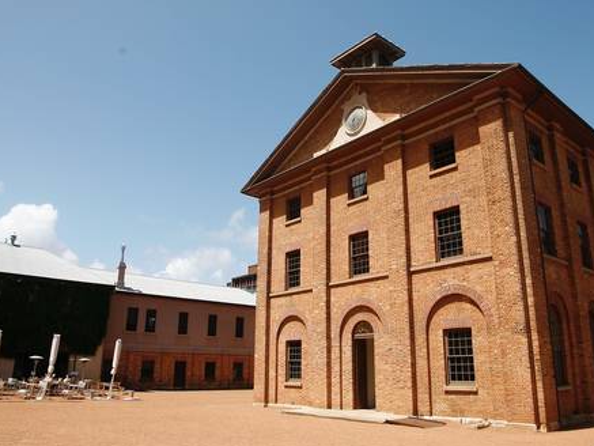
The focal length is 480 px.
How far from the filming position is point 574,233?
17.0m

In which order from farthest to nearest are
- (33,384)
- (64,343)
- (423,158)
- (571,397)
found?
(64,343)
(33,384)
(423,158)
(571,397)

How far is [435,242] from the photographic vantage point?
16.6 meters

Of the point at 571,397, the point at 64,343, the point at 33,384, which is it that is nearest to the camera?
the point at 571,397

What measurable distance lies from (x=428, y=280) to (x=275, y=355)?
29.8ft

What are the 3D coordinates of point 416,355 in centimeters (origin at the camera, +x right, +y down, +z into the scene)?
(409, 449, 1618)

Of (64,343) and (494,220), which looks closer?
(494,220)

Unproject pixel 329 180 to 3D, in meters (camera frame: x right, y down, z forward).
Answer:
(1.50, -1.92, 21.49)

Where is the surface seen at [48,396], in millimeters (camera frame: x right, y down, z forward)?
(-12374, 8670, 25145)

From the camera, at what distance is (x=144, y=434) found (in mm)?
12270

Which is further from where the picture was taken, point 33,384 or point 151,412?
point 33,384

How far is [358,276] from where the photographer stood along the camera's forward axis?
18962mm

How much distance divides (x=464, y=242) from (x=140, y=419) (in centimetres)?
1183

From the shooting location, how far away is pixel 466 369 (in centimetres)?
1495

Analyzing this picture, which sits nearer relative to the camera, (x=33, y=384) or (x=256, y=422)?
(x=256, y=422)

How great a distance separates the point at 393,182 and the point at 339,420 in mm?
8724

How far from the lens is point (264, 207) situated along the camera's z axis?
82.8 ft

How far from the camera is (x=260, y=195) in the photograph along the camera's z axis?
25.6 m

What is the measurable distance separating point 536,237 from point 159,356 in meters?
29.9

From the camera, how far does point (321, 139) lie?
22.7m

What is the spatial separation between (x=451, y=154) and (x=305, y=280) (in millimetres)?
8576

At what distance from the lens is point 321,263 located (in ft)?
67.5

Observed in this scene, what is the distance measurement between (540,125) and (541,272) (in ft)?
20.3
